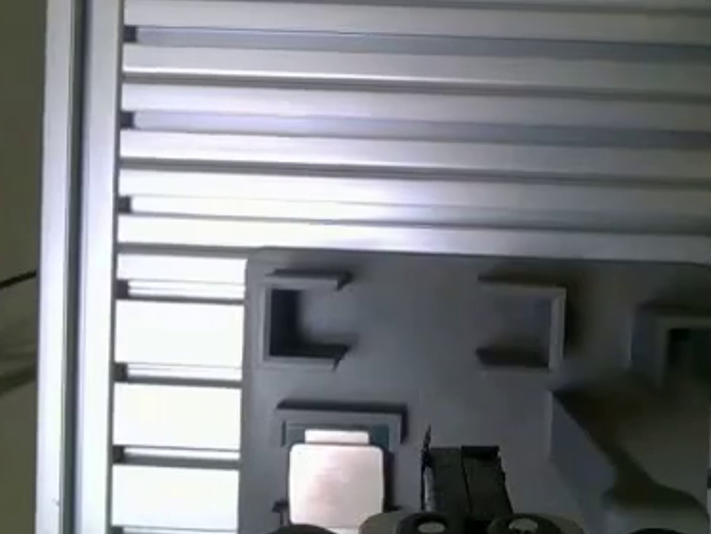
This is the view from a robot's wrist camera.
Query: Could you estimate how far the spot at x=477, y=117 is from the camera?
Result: 345 millimeters
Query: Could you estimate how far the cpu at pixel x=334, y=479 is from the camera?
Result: 338 millimeters
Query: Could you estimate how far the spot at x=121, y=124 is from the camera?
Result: 360 millimeters
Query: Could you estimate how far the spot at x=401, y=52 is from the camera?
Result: 347 millimeters
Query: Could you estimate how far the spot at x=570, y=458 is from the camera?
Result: 301 millimeters
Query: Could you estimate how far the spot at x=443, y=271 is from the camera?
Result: 346 millimeters
